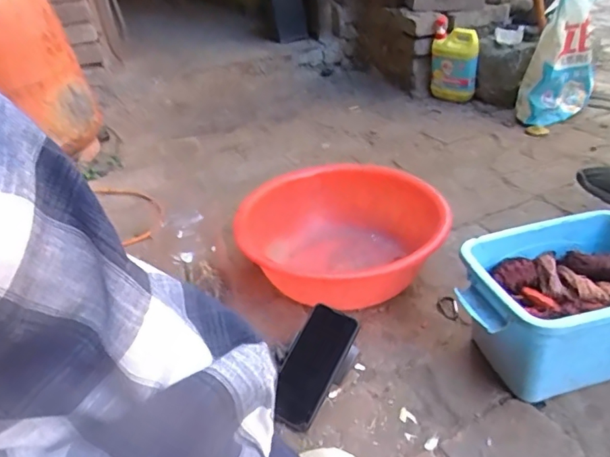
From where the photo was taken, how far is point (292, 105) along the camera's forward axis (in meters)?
1.612

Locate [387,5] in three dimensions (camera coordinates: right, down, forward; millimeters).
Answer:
(259, -698, 1608)

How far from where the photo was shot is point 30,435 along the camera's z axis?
1.024 ft

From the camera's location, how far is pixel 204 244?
84.2 cm

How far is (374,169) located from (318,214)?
13.9 cm

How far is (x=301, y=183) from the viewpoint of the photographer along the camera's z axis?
0.974m

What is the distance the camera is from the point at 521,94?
4.526 feet

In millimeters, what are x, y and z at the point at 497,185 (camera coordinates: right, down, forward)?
(427, -96, 1129)

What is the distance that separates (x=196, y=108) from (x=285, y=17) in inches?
18.74

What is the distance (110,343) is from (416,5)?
1.489m

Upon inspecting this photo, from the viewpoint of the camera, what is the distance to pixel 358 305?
0.835 m

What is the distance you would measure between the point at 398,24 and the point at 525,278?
113.2 cm

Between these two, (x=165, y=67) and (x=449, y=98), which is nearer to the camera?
(x=449, y=98)

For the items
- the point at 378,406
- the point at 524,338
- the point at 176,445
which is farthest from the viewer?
the point at 378,406

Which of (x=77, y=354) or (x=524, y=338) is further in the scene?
(x=524, y=338)

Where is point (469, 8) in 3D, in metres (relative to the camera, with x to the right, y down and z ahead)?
(0.480, -0.640, 1.484)

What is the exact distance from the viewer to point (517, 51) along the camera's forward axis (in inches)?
55.75

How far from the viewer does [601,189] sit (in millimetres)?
839

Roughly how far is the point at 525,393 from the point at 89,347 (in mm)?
559

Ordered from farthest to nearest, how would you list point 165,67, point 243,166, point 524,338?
point 165,67
point 243,166
point 524,338

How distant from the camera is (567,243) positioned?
0.743 metres

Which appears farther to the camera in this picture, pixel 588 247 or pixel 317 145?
pixel 317 145

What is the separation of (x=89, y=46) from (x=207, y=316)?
1558 millimetres
